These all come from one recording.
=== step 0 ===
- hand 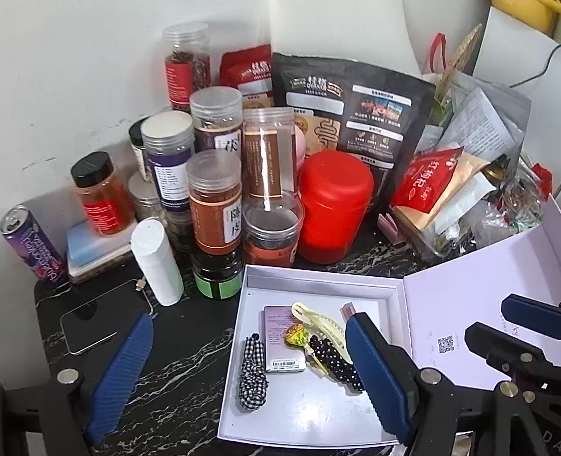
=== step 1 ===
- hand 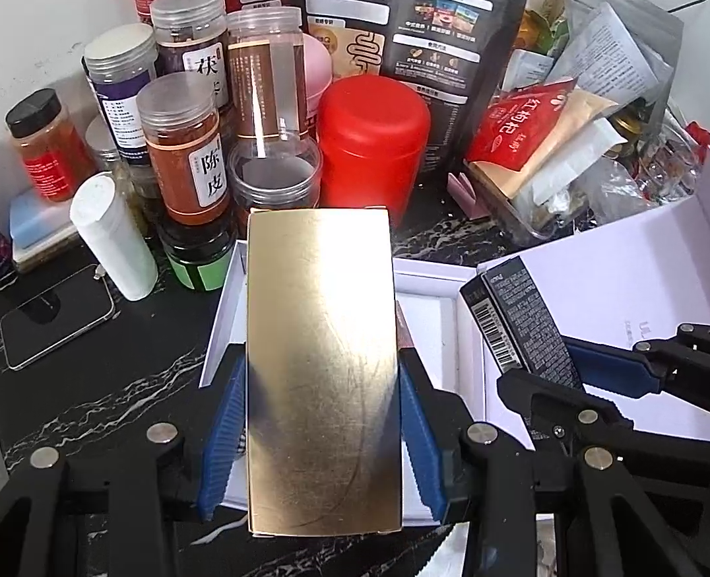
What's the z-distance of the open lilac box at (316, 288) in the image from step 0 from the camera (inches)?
16.4
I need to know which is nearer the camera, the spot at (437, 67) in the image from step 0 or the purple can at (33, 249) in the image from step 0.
purple can at (33, 249) in the image from step 0
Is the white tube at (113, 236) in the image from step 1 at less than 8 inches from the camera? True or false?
false
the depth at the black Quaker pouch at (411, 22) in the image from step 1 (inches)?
12.6
